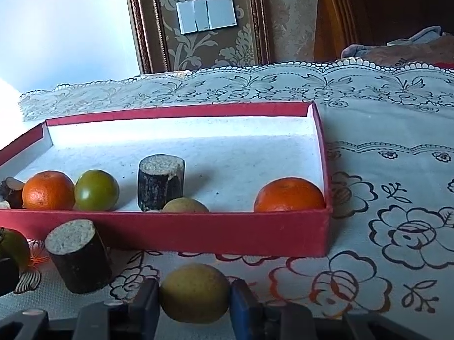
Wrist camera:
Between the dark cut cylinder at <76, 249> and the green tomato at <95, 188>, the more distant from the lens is the green tomato.
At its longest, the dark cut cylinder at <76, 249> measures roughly 1.8 in.
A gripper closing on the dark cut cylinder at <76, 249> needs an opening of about 1.2 in.
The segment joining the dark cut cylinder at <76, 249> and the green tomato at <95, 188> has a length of 3.1 in.
